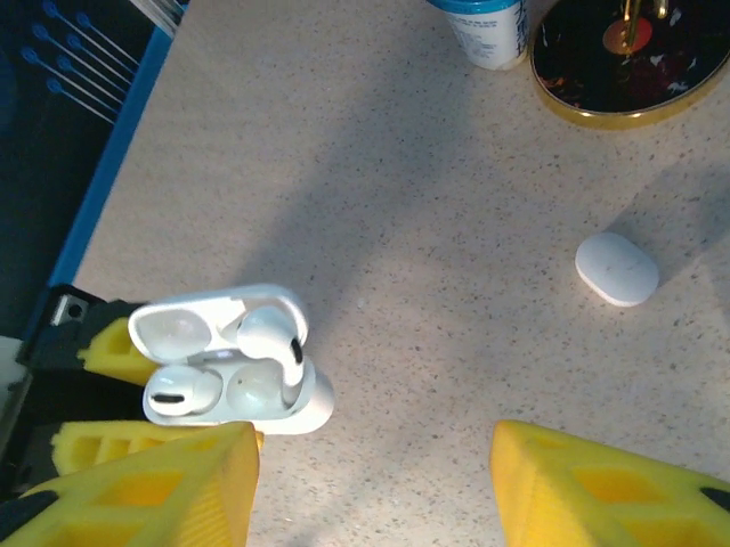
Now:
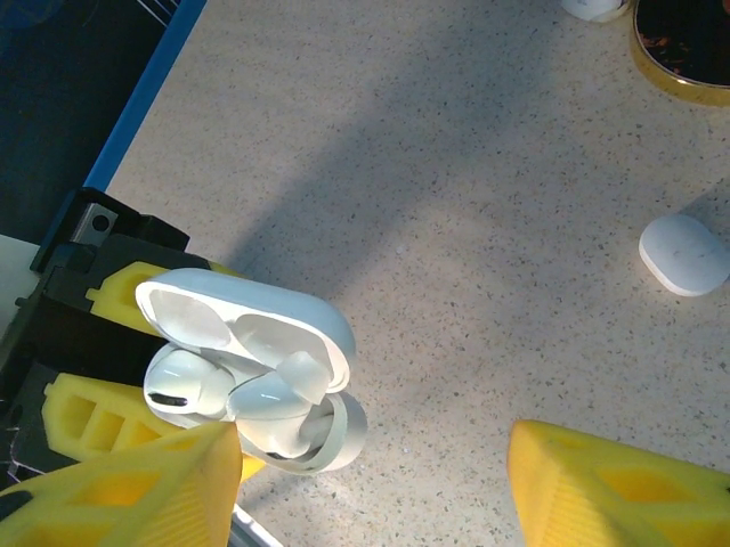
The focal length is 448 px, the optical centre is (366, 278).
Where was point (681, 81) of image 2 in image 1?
[583, 113]
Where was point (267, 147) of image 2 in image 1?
[222, 224]
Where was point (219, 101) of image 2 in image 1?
[172, 187]
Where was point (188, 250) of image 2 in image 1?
hidden
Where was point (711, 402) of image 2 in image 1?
[669, 404]
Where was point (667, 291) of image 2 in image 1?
[610, 304]
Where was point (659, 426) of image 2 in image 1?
[629, 436]
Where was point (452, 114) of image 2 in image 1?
[389, 169]
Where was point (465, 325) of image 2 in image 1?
[433, 367]
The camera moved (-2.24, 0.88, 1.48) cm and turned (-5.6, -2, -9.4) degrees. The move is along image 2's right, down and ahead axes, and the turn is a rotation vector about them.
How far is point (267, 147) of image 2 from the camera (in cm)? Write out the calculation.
Match in image 1: (222, 224)
Lens distortion: small
With the camera's turn undone = (222, 224) rotated by (5.6, 2, 9.4) degrees = (251, 158)
Disparity in x = 251 − 267 = -16 px
Pixels from centre = 251 − 366 = -115 px
Depth = (focal length × move right − pixels from centre × move ahead) ÷ disparity = (448 × (-2.24) − (-115) × 1.48) ÷ (-16) = (-1003.52 − (-170.2)) ÷ (-16) = -833.32 ÷ (-16) = 52.1 cm
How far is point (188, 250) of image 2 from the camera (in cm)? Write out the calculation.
Match in image 1: hidden, so can't triangulate
Depth ≈ 52.8 cm
